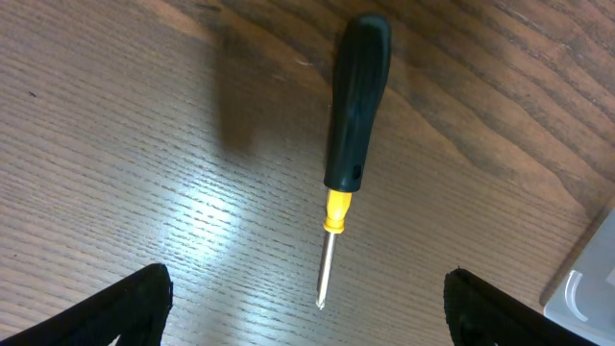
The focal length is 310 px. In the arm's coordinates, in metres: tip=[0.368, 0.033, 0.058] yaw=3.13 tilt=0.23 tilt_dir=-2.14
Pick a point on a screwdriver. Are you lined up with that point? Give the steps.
Screwdriver: pixel (363, 49)
Where the gripper would land: (292, 203)
Error right in the picture: about 0.027 m
Error up in the picture: about 0.073 m
Picture right, in the arm's axes = (cos(yaw), sin(yaw)) = (cos(3.13), sin(3.13)) = (-1.000, 0.012)
Picture up, in the arm's axes = (-sin(yaw), cos(yaw)) = (-0.012, -1.000)
Move = error right * picture right + error up * picture up = 0.027 * (-1.000, 0.012) + 0.073 * (-0.012, -1.000) = (-0.028, -0.073) m
Goal = tip + move = (0.368, 0.033) + (-0.028, -0.073) = (0.340, -0.040) m
Length of the move = sqrt((-0.028)^2 + (-0.073)^2) = 0.078 m
Lined up (within 0.02 m)? 0.078 >= 0.02, so no
